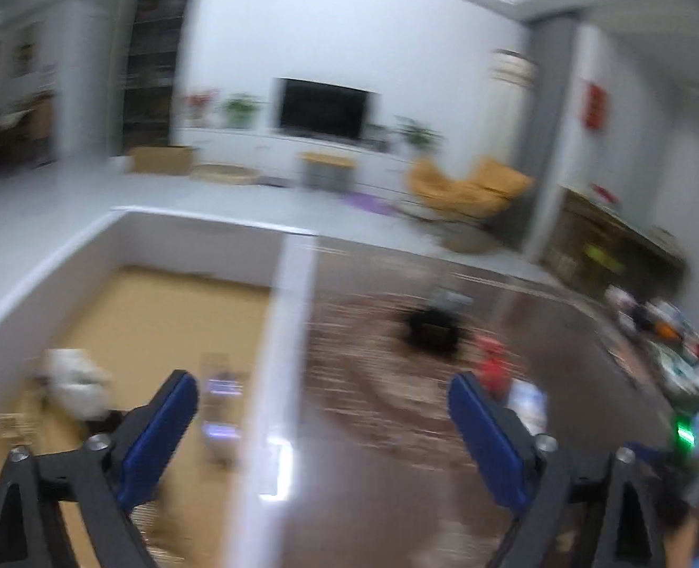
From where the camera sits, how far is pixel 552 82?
2.004m

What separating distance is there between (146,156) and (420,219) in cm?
250.1

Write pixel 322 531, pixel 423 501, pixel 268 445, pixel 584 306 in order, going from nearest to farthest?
pixel 268 445, pixel 322 531, pixel 423 501, pixel 584 306

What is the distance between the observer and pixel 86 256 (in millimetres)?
327

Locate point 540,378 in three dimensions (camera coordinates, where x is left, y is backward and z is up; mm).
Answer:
(-303, -433, -146)

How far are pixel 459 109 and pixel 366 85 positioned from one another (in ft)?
2.972

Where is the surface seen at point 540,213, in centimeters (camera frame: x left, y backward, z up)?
(-163.5, -238.2, 58.9)

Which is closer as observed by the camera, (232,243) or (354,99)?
(232,243)

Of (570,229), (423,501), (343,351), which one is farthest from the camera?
(570,229)

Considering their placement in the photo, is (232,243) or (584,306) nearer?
(232,243)

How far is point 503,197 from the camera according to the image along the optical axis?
2.127m

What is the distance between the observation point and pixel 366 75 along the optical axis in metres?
2.530

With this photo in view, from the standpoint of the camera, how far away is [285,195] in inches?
99.80

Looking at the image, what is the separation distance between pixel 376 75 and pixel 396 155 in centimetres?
80.0

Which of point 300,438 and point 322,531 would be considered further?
point 300,438

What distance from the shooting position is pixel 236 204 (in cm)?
222.3

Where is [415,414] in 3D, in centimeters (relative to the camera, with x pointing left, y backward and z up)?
(-7.6, -33.9, -14.5)

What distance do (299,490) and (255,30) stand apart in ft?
10.965

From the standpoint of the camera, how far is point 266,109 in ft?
8.705

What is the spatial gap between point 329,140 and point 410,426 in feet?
9.553

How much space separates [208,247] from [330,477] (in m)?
0.363

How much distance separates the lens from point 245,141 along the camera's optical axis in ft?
8.816

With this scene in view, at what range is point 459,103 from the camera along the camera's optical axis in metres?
2.632
